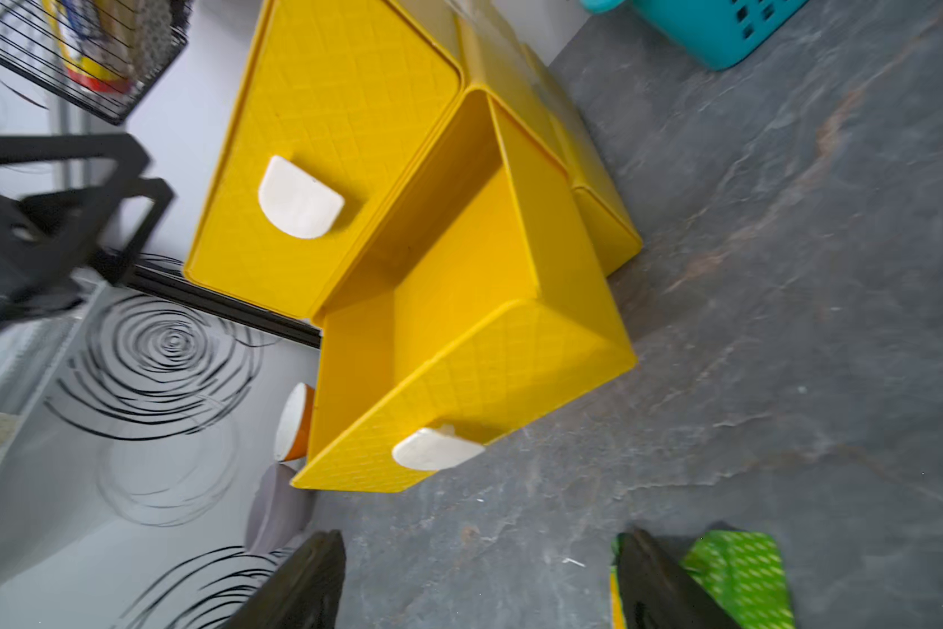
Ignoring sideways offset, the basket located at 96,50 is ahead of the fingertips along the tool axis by 0.26 meters.
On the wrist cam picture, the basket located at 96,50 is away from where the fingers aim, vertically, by 0.14 meters up.
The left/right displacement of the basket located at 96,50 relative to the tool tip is 0.28 meters left.
